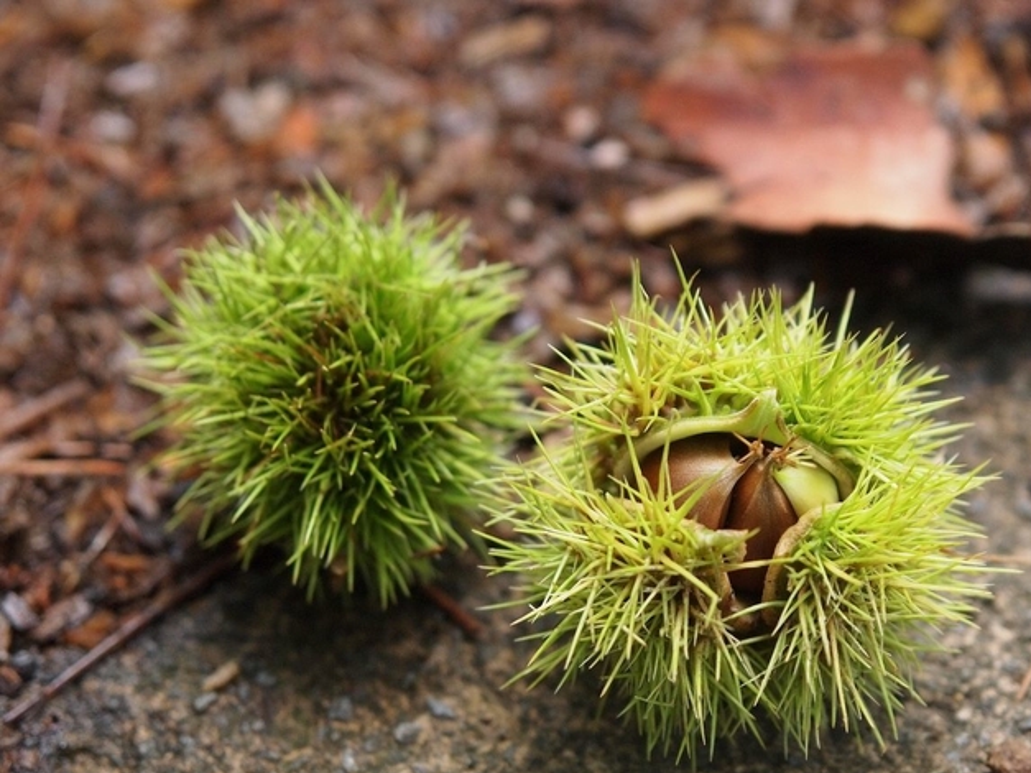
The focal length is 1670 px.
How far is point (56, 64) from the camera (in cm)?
31.1
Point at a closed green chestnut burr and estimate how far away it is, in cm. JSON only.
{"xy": [337, 390], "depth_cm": 22.8}
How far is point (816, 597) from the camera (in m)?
0.21
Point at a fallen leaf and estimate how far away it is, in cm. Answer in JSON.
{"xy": [816, 135], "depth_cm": 29.2}
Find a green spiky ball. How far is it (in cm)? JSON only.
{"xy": [689, 569], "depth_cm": 21.0}
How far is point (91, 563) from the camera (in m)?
0.26
